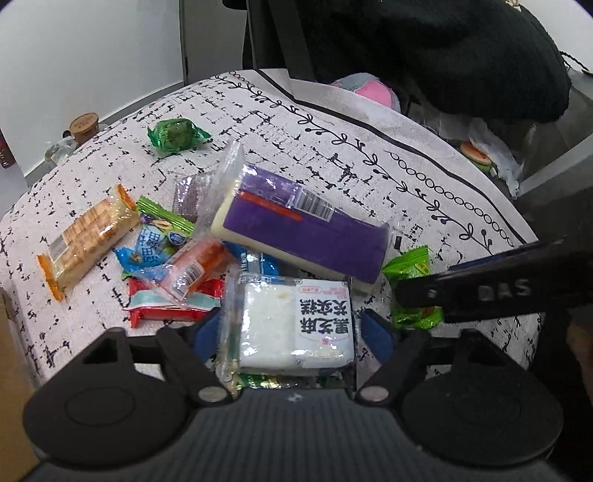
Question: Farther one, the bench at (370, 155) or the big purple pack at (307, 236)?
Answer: Looks like the bench.

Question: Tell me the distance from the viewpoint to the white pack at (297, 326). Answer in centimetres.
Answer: About 13.4 centimetres.

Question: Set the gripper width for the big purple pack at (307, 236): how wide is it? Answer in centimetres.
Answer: I'd put it at 4.4 centimetres.

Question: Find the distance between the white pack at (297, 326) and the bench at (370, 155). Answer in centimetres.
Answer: I'd say 18.6 centimetres.

